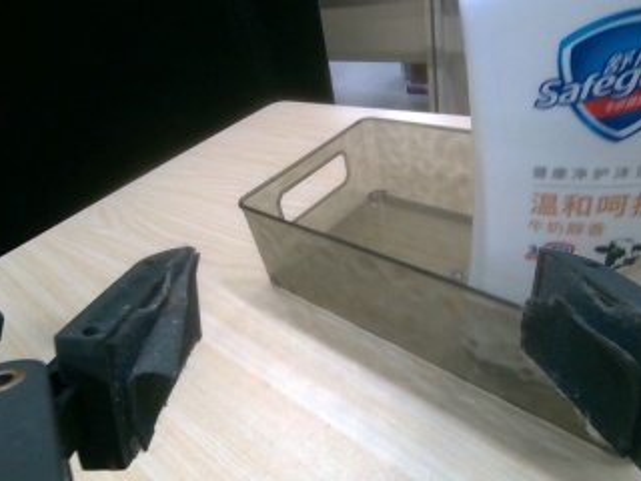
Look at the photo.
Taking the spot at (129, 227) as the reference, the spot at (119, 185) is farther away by 84.8 cm.
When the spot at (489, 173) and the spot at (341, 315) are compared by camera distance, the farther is the spot at (341, 315).
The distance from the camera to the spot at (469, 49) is 15.5 cm.
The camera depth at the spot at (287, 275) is 32.0 cm.
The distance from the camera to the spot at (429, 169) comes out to 37.2 cm.
